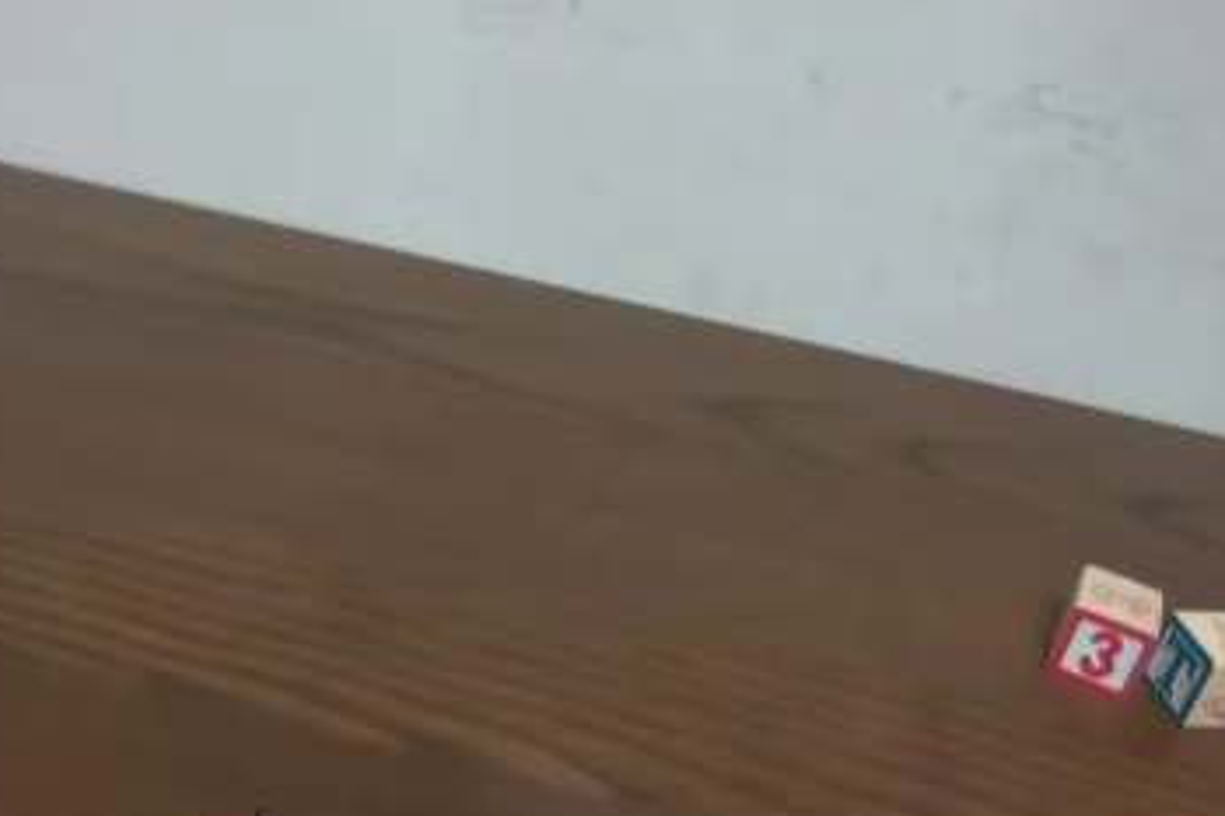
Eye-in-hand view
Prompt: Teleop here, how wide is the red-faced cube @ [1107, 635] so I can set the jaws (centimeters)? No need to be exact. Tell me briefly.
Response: Measured across, the red-faced cube @ [1107, 635] comes to 3 cm.

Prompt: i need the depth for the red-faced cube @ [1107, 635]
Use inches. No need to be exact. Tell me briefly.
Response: The distance between the lens and the red-faced cube @ [1107, 635] is 15 in.

